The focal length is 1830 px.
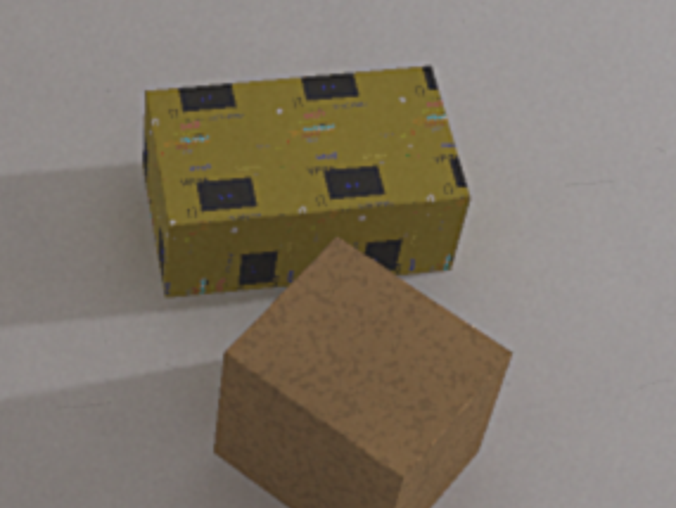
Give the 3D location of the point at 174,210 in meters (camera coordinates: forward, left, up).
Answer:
(0.964, 0.086, 0.023)

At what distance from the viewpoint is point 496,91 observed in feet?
3.700

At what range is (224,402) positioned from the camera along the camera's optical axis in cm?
91.4

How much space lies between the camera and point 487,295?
1038 mm

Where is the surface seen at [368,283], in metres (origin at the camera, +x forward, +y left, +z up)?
(0.913, -0.015, -0.015)

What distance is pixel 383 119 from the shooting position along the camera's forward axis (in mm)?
1015

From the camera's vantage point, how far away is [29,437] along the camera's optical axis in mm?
952

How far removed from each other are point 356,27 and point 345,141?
0.540 feet

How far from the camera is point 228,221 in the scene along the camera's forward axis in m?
0.965

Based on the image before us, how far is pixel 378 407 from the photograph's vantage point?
87.1cm

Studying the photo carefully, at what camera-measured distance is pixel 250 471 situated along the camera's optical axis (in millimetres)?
945

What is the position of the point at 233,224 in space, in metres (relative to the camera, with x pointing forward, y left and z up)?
(0.968, 0.055, 0.016)

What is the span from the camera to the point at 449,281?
3.416 ft
